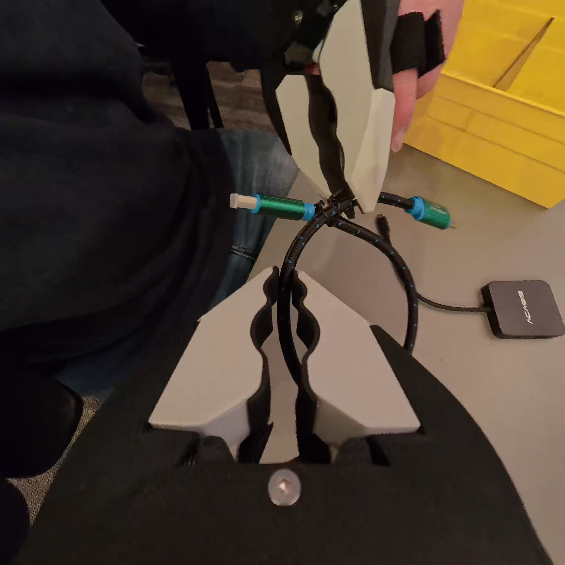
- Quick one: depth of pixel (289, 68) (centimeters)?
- 17.4 centimeters
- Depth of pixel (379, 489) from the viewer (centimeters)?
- 4.7 centimeters
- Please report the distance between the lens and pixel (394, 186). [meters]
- 0.374 meters
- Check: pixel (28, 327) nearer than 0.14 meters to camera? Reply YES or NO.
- NO
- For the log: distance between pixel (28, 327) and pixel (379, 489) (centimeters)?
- 32.1 centimeters
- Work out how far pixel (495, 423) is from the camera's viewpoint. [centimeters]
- 24.8 centimeters
